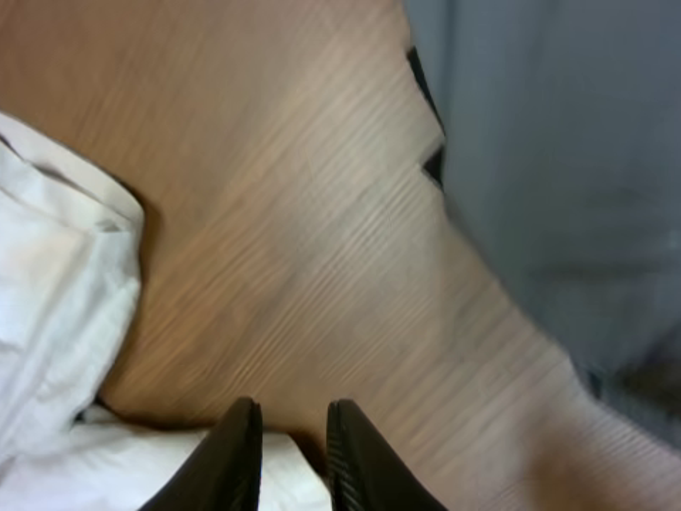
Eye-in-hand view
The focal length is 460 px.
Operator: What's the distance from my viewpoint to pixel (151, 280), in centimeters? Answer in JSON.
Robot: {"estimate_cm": 33.8}
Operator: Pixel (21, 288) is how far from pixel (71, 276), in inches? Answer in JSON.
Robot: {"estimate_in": 2.3}
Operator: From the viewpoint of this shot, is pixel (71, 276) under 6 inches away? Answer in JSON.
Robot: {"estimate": false}
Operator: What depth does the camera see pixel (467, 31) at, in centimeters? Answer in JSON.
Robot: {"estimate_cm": 21.7}
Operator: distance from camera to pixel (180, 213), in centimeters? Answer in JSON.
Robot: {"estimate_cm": 32.1}
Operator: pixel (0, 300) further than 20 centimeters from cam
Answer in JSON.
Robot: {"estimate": true}
